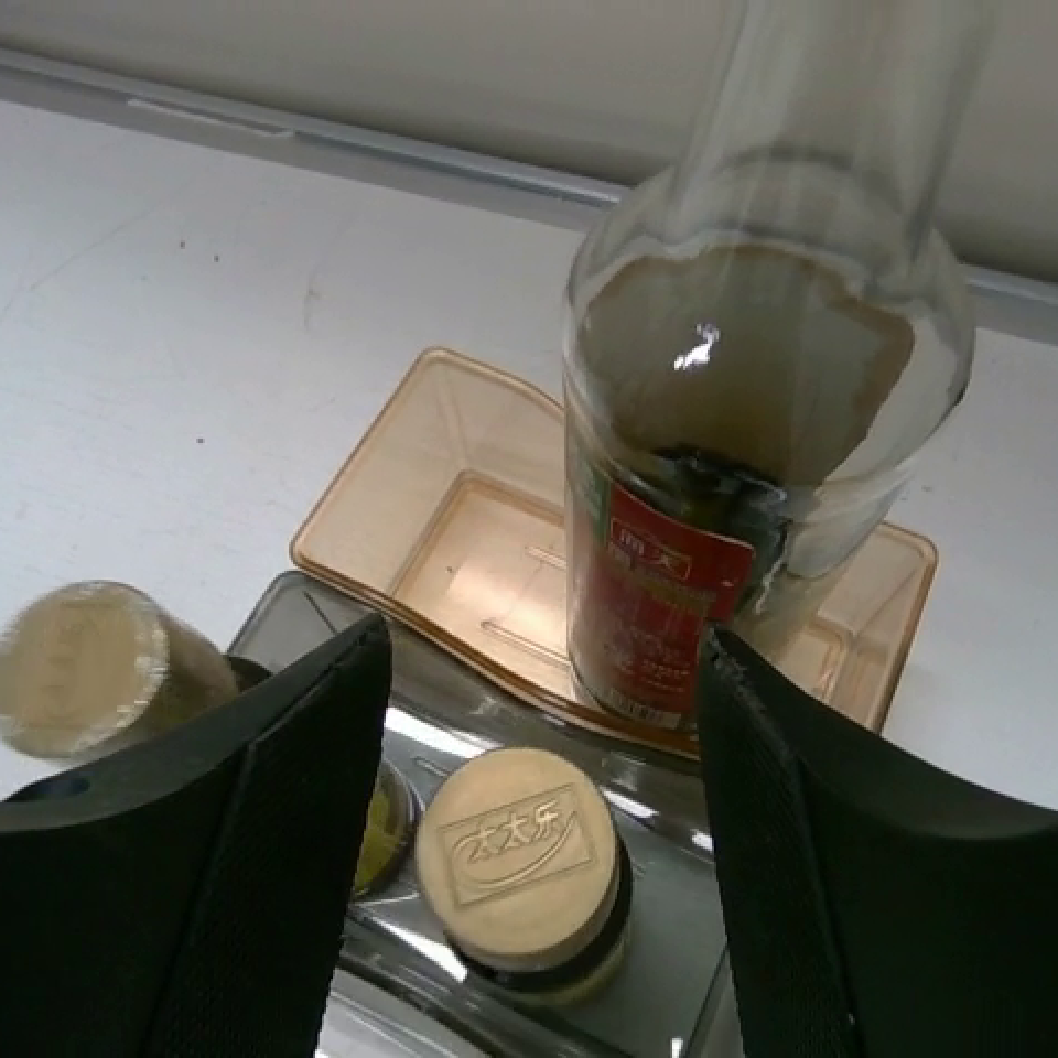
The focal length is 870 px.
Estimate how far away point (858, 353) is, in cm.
11.7
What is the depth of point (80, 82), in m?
0.442
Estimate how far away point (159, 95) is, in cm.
43.4
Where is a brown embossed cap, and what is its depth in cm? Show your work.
Pixel: (519, 847)
Edge pixels: (517, 748), (517, 973)
Apparent size = 973 - 748 = 225 px
True size ~ 2.9 cm
Depth = focal length * true size / apparent size = 870 * 2.9 / 225 = 11.2 cm
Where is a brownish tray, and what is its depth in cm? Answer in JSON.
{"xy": [439, 523], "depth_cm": 30.8}
